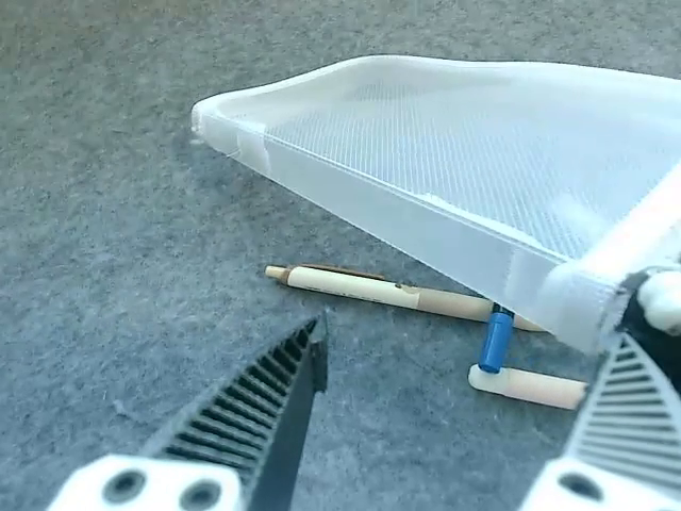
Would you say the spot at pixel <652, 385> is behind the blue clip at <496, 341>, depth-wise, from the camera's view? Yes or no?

no

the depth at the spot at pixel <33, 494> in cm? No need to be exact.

21 cm

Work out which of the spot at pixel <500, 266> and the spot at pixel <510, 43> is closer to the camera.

the spot at pixel <500, 266>

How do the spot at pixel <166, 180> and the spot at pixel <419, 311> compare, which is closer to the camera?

the spot at pixel <419, 311>

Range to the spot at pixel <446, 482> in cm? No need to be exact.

20 cm

